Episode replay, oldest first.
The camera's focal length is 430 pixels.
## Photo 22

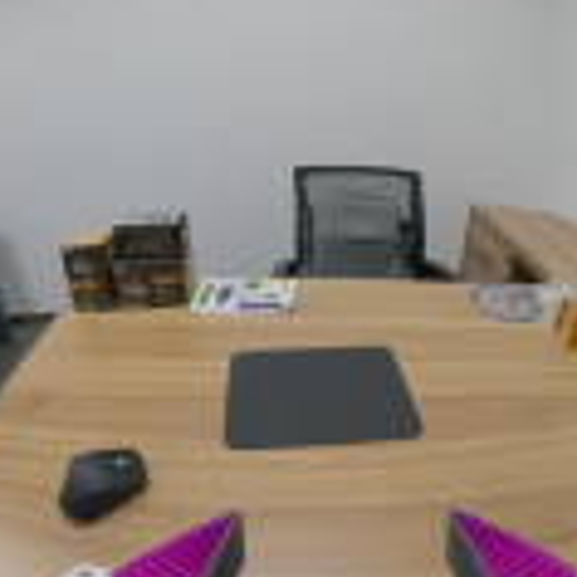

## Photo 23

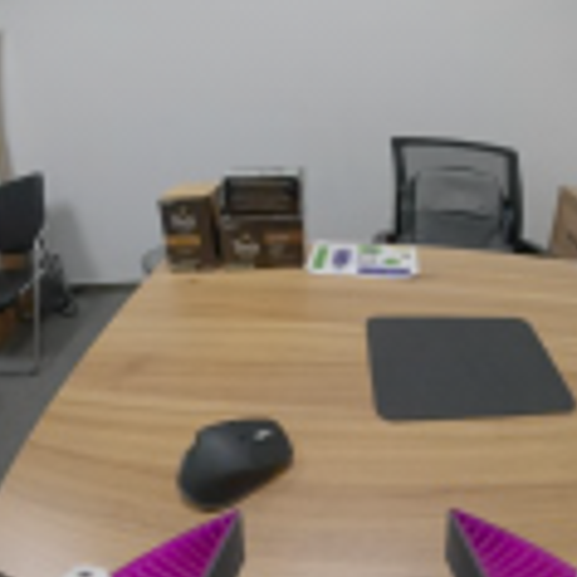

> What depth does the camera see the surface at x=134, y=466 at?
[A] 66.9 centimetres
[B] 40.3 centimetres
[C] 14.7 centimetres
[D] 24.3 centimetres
B
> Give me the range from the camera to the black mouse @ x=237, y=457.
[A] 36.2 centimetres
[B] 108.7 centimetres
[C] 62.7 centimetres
A
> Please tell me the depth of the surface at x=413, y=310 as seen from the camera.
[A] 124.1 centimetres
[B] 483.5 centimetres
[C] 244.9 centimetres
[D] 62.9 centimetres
D
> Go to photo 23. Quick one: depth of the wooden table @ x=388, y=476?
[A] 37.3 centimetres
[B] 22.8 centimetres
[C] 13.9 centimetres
A
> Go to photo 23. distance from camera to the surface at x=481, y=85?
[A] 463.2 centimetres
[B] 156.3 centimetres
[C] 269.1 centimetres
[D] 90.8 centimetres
B
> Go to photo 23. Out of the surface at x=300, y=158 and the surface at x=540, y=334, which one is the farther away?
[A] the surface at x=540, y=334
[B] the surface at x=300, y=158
B
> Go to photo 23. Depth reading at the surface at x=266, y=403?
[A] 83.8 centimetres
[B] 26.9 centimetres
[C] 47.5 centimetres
C
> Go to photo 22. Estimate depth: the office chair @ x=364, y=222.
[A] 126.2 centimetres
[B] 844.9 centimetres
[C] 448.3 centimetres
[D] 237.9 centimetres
A
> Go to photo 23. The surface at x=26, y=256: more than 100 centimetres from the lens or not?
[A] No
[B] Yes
B
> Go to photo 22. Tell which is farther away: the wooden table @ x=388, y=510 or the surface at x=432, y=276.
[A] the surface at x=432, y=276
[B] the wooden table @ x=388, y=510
A
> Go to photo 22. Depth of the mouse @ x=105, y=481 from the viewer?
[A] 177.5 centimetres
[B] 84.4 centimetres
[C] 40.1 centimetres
C
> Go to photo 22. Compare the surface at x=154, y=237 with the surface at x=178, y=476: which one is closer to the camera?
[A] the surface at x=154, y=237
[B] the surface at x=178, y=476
B
